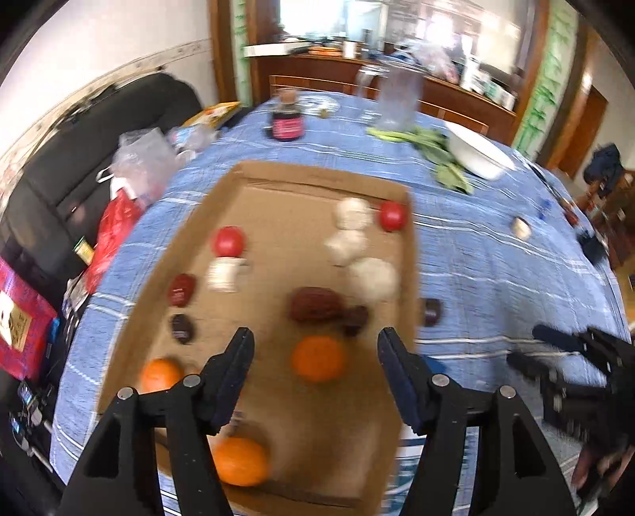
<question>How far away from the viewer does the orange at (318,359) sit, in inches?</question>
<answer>Close to 5.9in.</answer>
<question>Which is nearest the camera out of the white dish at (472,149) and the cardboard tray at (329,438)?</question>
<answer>Pretty sure it's the cardboard tray.</answer>
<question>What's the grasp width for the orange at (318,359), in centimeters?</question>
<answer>3.8cm</answer>
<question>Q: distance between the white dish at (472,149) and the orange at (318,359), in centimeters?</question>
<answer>That's roughly 38.5cm.</answer>
